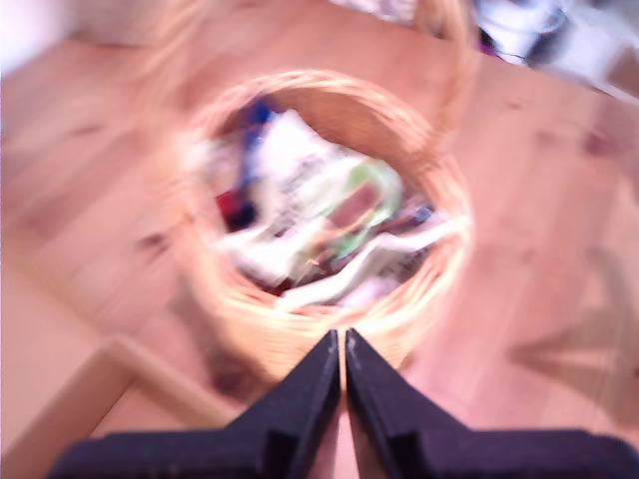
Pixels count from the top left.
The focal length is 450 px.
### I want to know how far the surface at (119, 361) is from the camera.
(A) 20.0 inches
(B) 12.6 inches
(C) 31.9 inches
(B) 12.6 inches

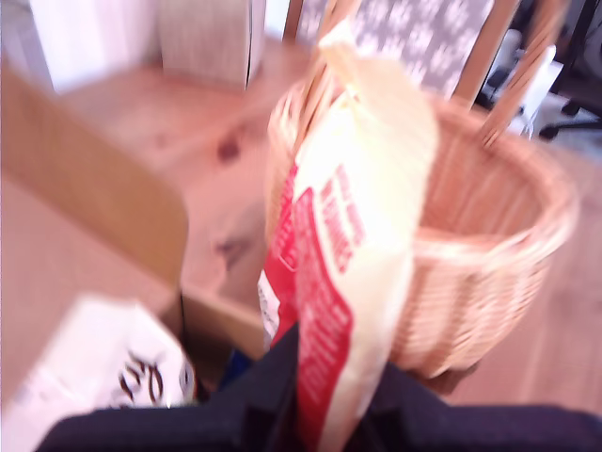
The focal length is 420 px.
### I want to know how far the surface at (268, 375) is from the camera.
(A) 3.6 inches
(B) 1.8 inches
(A) 3.6 inches

